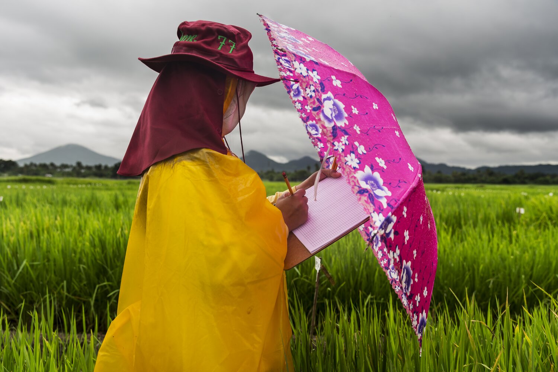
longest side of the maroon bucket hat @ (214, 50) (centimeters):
35
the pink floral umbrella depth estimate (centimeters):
101
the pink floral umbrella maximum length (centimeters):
82
